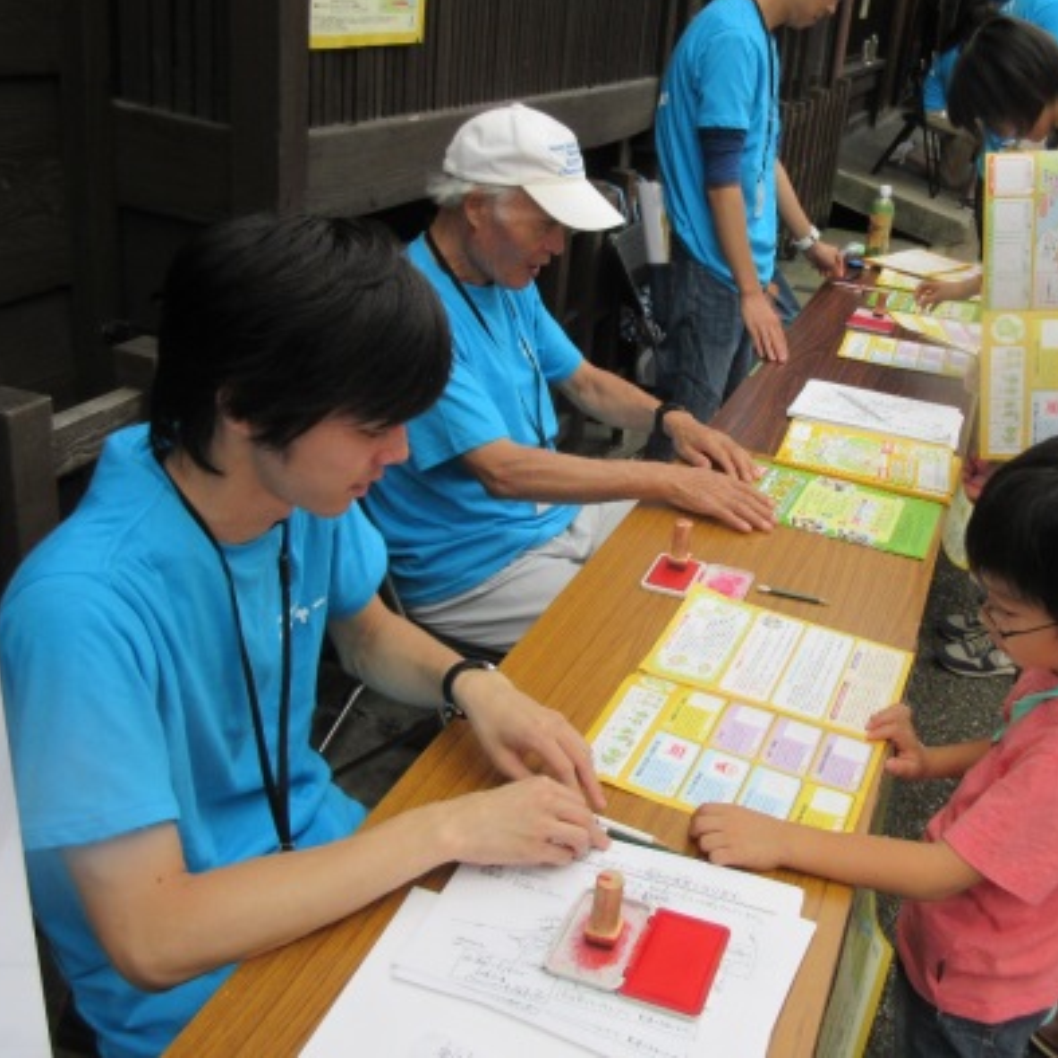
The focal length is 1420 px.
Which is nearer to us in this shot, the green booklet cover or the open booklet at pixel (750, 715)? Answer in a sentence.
Of the two, the green booklet cover and the open booklet at pixel (750, 715), the one nearest the camera is the open booklet.
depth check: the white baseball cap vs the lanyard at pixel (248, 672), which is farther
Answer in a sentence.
Of the white baseball cap and the lanyard at pixel (248, 672), the one sitting further away is the white baseball cap.
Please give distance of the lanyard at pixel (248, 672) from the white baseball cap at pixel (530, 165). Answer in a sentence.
The segment joining the lanyard at pixel (248, 672) and the white baseball cap at pixel (530, 165) has a length of 0.81 m.
